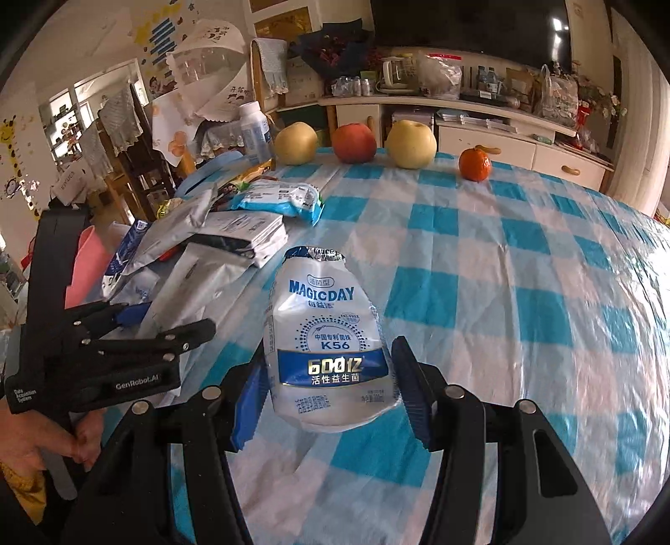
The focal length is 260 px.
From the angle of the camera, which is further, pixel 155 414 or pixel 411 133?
pixel 411 133

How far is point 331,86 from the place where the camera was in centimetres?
107.9

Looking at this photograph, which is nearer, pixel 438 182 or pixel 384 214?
pixel 384 214

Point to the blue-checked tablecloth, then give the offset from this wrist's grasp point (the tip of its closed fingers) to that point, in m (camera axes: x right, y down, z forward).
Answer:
[502,293], offset (0.140, -0.023, 0.058)

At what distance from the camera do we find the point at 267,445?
0.133 meters

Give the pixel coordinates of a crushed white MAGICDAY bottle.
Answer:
(326, 336)

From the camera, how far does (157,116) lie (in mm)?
912

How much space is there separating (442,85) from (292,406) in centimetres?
140.6

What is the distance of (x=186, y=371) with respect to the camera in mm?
175

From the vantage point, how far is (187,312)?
193 mm

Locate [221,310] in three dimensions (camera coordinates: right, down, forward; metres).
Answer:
(-0.106, 0.030, 0.217)

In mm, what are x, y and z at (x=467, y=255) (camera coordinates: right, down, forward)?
(125, -21, 225)

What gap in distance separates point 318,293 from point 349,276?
1.8 centimetres

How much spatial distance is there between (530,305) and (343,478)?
194 mm

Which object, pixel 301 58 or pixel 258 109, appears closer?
pixel 258 109

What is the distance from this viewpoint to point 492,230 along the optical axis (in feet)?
0.807

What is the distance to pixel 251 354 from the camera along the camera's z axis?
0.597 feet

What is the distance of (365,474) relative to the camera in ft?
0.379

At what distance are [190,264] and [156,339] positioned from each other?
122mm
